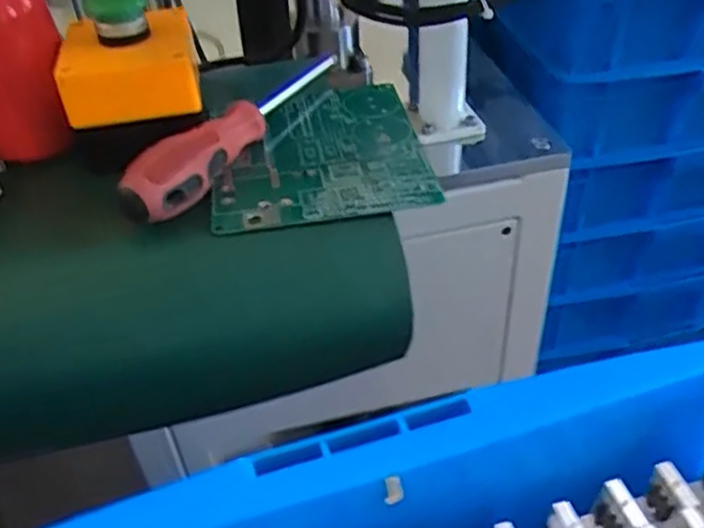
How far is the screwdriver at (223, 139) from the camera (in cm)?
41.6
